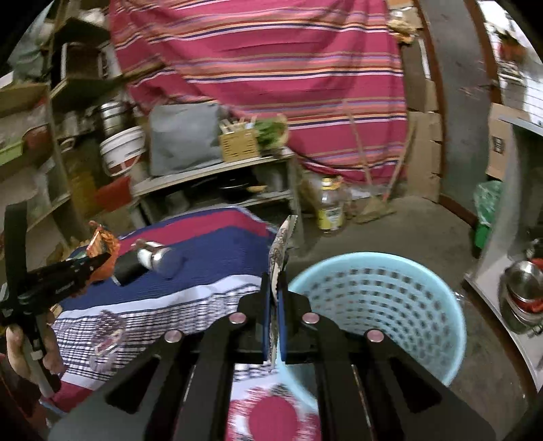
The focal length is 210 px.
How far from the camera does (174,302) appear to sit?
30.0cm

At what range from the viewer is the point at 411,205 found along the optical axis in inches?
52.35

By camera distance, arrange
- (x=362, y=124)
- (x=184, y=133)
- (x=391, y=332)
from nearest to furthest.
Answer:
(x=391, y=332)
(x=184, y=133)
(x=362, y=124)

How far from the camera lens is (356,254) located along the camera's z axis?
0.307m

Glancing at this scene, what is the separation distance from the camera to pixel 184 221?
1.790ft

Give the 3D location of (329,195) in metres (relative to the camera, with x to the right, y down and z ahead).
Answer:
(0.323, -0.154, 1.155)

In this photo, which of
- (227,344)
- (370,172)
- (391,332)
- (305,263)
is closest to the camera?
(227,344)

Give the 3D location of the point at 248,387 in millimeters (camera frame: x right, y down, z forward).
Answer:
(-25, 170, 167)

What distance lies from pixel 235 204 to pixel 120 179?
0.608 metres

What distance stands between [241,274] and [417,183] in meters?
1.632

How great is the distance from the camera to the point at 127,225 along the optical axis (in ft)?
2.577

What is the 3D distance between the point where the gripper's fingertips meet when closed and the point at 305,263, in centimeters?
98.1

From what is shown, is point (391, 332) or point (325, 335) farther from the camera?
point (391, 332)

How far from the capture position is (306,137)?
48.34 inches

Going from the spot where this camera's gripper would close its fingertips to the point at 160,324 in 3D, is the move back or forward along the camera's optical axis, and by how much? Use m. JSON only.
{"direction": "forward", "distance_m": 0.130}

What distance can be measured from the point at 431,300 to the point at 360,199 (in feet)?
4.040

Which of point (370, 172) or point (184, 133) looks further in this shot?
point (370, 172)

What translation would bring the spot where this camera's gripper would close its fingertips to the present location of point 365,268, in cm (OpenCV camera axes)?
(14.8, 3.7, 17.9)

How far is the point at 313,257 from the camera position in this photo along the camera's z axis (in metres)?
1.099

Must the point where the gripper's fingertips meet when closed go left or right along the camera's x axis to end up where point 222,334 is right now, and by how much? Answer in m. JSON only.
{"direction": "left", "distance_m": 0.020}

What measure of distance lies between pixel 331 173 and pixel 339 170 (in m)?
0.062

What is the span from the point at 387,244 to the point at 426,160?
81.7cm

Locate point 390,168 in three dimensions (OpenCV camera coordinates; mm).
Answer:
(871, -401, 1335)

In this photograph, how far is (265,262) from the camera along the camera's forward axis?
0.386m

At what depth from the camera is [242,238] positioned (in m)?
0.428

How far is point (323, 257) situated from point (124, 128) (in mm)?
1358
